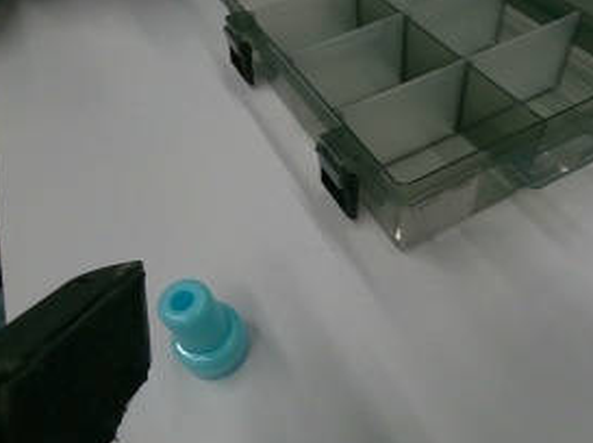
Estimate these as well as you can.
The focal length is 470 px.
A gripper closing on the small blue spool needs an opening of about 23 mm.
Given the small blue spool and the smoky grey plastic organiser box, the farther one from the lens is the smoky grey plastic organiser box.
